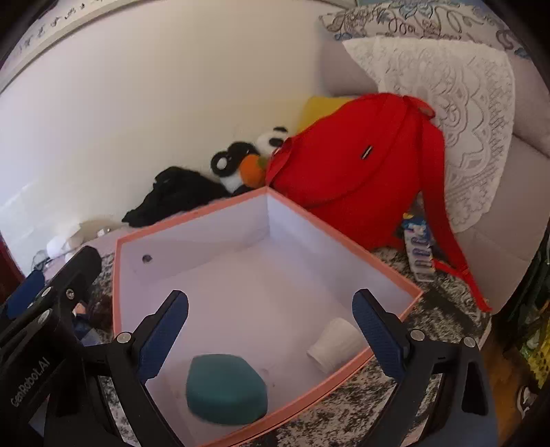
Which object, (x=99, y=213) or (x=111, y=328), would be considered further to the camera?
(x=99, y=213)

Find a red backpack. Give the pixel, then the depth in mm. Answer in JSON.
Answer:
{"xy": [347, 172], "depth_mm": 429}

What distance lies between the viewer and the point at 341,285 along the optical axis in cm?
32.2

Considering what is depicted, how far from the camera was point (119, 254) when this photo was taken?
293mm

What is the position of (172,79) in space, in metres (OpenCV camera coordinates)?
(-0.331, -0.523, 0.518)

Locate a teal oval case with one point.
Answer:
(225, 389)

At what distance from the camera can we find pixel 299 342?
11.31 inches

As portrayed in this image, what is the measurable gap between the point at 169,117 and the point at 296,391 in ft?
2.657

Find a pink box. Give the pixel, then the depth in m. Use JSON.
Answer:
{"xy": [193, 220], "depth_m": 0.374}

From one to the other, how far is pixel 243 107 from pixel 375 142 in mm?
509

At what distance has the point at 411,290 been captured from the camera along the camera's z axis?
205 mm

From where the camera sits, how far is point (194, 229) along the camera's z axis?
0.385m

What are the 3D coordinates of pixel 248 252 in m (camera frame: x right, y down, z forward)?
(-0.048, 0.041, 0.463)

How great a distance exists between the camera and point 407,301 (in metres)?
0.210

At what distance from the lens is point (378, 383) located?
0.218m

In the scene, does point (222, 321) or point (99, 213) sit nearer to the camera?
point (222, 321)

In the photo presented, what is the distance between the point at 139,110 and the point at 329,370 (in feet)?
2.786

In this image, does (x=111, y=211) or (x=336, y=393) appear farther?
(x=111, y=211)

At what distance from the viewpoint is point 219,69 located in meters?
0.565

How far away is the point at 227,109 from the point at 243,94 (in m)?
0.086
